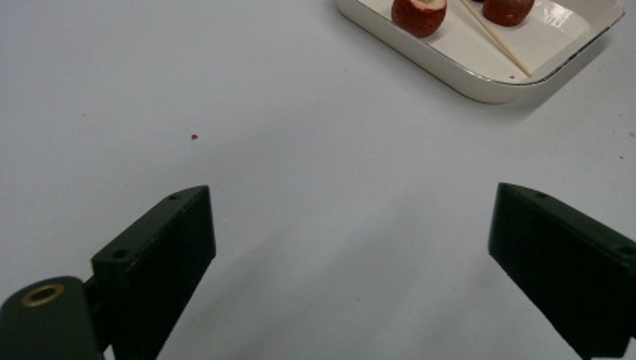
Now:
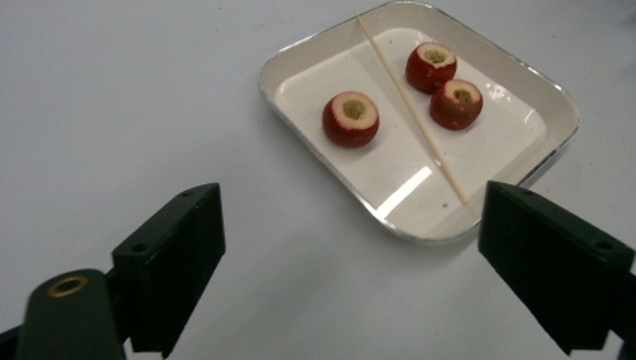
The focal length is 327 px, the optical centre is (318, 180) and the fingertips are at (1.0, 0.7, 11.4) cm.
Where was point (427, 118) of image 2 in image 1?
[483, 18]
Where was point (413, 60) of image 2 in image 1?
out of view
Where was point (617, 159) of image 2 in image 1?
out of view
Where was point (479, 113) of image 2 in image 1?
[531, 6]
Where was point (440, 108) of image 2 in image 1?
[496, 3]
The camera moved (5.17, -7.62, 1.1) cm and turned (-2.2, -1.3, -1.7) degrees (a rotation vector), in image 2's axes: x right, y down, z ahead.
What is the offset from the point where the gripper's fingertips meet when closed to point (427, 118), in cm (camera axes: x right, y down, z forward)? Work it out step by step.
Match in image 1: (483, 18)
Lens distortion: small
Corrected for the turn = (483, 18) rotated by (2.2, 1.3, 1.7) degrees = (501, 5)
Parallax in y = 5 - 118 = -113 px
Pixels from centre = 5 - 180 = -175 px
Depth = (focal length * move down - pixels from centre * move ahead) / parallax = (327 * (-7.62) - (-175) * 1.1) / (-113) = (-2491.74 - (-192.5)) / (-113) = -2299.24 / (-113) = 20.3 cm
Right of the camera = (x - centre x) * depth / focal length = (427 - 318) * 20.3 / 327 = 6.8 cm
Down from the camera = (y - centre y) * depth / focal length = (118 - 180) * 20.3 / 327 = -3.8 cm
Offset = (right, down, depth) - fingertips = (6.8, -3.8, 20.3) - (1.0, 0.7, 11.4) = (5.8, -4.5, 8.9) cm
Between the fingers? no
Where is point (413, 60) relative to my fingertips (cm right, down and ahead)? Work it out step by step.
Match in image 1: out of view, so can't triangulate
Estimated depth ~ 20.3 cm
Right of the camera = (x - centre x) * depth / focal length = (413 - 318) * 20.3 / 327 = 5.9 cm
Down from the camera = (y - centre y) * depth / focal length = (60 - 180) * 20.3 / 327 = -7.4 cm
Offset = (right, down, depth) - fingertips = (5.9, -7.4, 20.3) - (1.0, 0.7, 11.4) = (4.9, -8.1, 8.9) cm
Between the fingers? no
